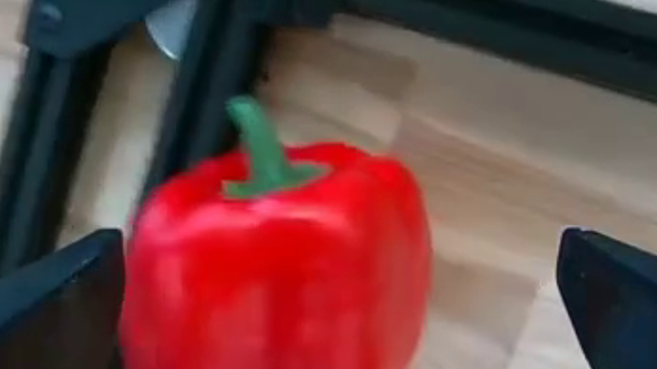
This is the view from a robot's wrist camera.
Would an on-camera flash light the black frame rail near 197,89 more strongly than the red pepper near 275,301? No.
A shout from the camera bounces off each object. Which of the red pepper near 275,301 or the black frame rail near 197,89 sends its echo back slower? The black frame rail.
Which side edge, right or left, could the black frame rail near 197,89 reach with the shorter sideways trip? Left.
